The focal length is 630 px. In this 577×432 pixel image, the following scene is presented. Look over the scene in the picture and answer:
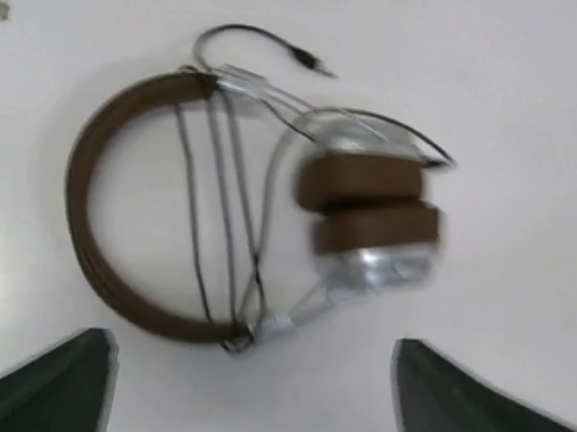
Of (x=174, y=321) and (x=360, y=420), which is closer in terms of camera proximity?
(x=174, y=321)

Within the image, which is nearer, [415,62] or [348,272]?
[348,272]

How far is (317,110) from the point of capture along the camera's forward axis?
0.42 metres

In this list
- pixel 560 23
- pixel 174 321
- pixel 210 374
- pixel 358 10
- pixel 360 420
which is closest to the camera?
pixel 174 321

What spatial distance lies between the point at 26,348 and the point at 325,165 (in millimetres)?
191

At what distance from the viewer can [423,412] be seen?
0.12m

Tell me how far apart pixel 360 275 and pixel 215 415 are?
12.1 centimetres

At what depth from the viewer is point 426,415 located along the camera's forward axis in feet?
0.37

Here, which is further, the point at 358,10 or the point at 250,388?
the point at 358,10

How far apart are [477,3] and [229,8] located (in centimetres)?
19.6

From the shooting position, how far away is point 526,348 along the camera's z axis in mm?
461

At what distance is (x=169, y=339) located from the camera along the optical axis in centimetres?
33.9

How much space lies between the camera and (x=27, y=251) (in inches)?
13.25

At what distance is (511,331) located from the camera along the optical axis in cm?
45.7

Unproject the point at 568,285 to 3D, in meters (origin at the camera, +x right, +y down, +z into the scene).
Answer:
(0.217, 0.054, 0.484)

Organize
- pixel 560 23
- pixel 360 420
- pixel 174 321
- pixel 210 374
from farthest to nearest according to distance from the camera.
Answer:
pixel 560 23 → pixel 360 420 → pixel 210 374 → pixel 174 321

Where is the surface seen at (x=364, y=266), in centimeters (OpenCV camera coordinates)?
(4.2, 2.8, 34.5)

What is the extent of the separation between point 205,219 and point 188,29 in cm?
11.6

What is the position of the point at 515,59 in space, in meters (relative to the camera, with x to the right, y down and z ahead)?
(0.172, -0.118, 0.490)

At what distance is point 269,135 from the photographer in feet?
1.32

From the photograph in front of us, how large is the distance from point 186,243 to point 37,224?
0.08m

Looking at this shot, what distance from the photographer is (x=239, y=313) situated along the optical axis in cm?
37.8
